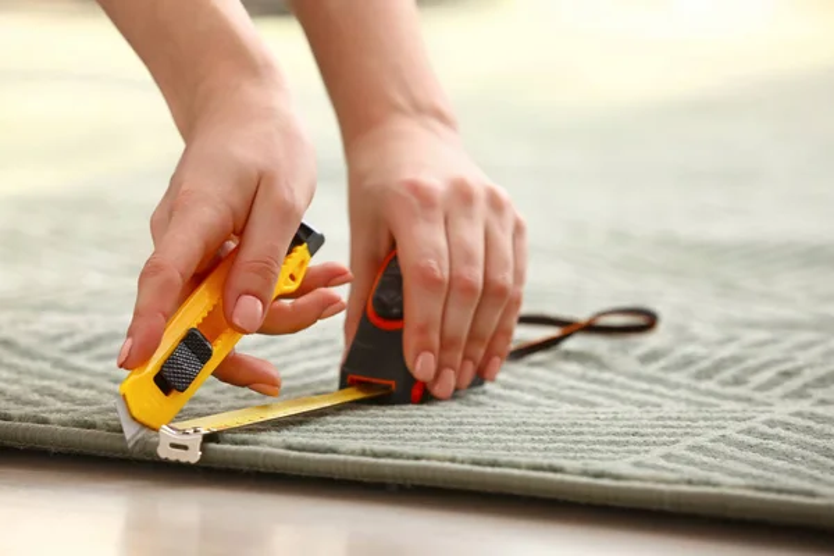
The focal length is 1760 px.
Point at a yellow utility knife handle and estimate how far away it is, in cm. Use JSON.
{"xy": [200, 339], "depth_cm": 92.2}
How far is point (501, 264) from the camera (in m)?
1.080
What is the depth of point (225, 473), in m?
0.931
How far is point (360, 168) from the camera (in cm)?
111.7
